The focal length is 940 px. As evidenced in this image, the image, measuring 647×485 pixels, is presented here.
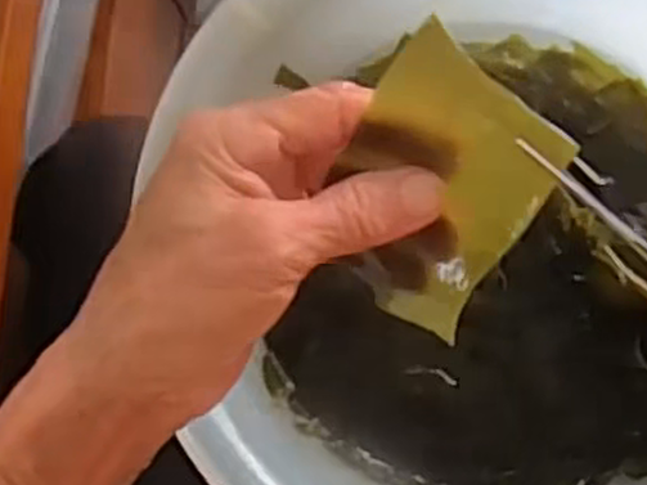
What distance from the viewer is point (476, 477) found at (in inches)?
19.21

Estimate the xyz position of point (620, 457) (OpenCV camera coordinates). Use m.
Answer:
(0.156, 0.112, 0.470)

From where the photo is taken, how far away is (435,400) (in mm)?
494

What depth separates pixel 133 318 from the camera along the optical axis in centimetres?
26.3

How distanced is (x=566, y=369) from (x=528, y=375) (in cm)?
2.1

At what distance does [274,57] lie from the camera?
1.483ft

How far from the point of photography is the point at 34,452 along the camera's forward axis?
275mm

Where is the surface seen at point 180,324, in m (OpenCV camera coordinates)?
(-0.036, 0.022, 0.261)

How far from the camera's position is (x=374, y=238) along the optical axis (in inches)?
10.85

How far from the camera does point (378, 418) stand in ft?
1.62

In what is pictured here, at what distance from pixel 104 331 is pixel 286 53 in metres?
0.22

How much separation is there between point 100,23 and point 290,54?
20.3 centimetres

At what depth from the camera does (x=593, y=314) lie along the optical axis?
0.48 m

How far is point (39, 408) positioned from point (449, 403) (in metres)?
0.27

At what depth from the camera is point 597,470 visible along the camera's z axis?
473mm

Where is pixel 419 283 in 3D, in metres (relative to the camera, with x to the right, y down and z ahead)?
(0.032, 0.013, 0.302)
